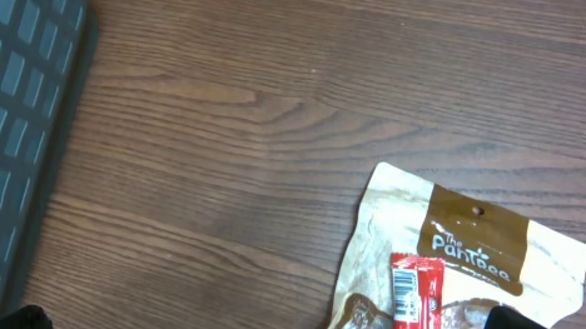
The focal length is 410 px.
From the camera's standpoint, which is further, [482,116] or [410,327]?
[482,116]

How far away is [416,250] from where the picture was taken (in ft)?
0.918

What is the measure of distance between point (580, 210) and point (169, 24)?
1.171ft

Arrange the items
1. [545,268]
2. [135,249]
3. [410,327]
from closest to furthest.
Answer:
[410,327]
[545,268]
[135,249]

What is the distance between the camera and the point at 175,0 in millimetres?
366

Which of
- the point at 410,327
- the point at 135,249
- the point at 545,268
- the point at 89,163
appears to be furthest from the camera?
the point at 89,163

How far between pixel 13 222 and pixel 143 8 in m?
0.216

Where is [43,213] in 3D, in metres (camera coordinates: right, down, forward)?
(-0.208, 0.040, 0.320)

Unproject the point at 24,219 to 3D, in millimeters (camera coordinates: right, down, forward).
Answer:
(-200, 41, 285)

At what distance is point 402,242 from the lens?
0.285 metres

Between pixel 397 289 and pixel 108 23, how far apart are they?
13.07 inches

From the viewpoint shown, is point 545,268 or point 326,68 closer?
point 545,268

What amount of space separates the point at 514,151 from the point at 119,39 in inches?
13.37

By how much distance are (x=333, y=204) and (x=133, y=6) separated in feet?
0.835

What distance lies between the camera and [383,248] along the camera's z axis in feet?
0.936

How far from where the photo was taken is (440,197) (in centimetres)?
30.4

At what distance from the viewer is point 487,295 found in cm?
26.6

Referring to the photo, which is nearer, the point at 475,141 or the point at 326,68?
the point at 475,141

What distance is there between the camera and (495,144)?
31.8 cm

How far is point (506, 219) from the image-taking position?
298mm

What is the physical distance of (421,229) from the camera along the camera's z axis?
28.8cm

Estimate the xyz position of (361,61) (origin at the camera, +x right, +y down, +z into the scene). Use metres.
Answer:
(0.054, -0.083, 0.340)

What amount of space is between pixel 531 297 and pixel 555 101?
0.148 m
